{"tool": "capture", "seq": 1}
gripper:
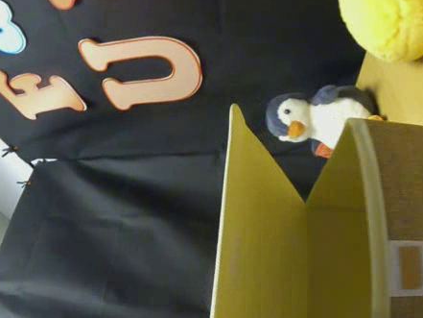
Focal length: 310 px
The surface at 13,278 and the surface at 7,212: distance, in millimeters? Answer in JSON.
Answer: {"value_mm": 1791}
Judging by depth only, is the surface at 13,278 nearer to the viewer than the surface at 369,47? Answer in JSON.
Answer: {"value": false}
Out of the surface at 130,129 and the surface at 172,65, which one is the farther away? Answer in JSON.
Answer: {"value": "surface at 130,129"}
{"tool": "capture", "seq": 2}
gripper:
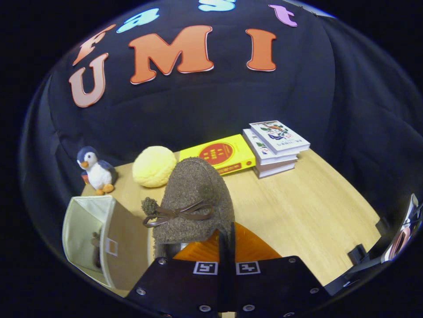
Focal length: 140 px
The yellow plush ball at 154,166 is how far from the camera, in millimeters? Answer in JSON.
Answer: {"value_mm": 444}
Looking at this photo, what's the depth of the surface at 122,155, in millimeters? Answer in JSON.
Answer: {"value_mm": 730}
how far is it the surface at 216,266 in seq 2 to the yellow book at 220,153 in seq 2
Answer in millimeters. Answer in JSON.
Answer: {"value_mm": 471}
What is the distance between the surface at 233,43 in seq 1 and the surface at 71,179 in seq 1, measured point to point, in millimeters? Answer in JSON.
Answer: {"value_mm": 866}
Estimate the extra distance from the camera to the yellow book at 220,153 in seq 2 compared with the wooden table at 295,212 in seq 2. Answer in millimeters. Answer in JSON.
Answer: {"value_mm": 187}
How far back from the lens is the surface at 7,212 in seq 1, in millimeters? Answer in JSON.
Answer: {"value_mm": 2375}
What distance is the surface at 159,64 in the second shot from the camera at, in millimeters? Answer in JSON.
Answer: {"value_mm": 464}
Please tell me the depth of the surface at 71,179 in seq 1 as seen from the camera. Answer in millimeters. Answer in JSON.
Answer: {"value_mm": 1185}
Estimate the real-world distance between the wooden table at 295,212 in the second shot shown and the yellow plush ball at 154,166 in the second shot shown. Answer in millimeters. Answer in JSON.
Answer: {"value_mm": 456}
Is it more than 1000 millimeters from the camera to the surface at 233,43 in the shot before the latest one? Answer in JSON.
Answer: {"value": false}
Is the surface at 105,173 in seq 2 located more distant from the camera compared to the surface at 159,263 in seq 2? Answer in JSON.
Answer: {"value": true}
